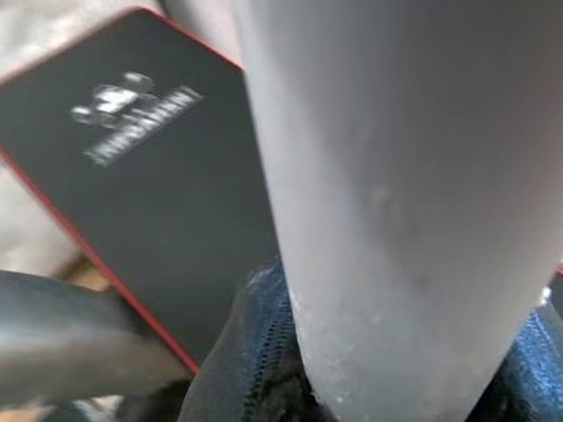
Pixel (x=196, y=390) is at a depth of 6.6 centimeters.
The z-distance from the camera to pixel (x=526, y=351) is 6.3 centimeters.
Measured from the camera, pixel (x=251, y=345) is 6.7 centimeters away.
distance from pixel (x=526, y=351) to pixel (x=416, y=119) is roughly 3.8 centimeters
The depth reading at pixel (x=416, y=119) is 4.1 centimeters.
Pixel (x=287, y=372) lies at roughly 6.4 centimeters from the camera.
